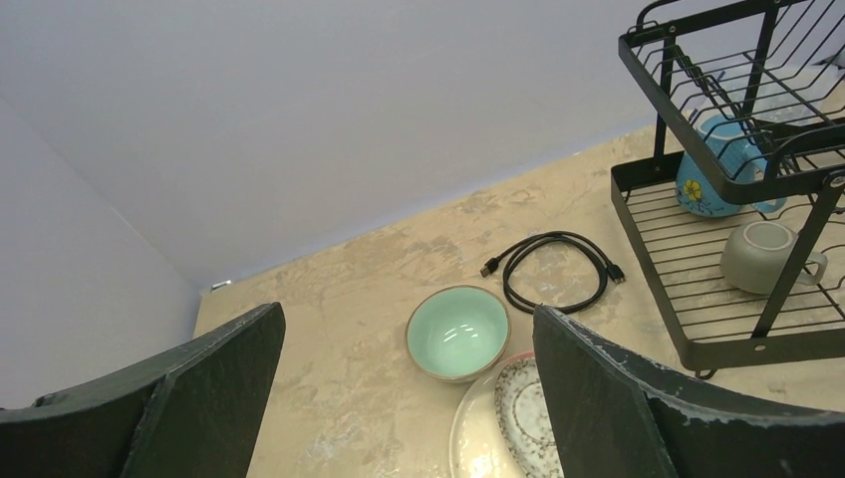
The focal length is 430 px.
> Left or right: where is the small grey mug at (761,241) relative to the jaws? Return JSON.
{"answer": "right"}
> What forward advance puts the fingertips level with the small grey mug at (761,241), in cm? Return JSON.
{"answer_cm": 20.3}
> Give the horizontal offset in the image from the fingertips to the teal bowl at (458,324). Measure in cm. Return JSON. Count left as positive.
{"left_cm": -4.4}
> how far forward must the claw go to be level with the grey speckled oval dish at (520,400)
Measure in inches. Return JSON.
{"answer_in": 3.7}
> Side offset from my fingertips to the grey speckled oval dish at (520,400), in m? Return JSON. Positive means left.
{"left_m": -0.104}
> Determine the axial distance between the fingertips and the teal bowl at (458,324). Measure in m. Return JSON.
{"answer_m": 0.188}
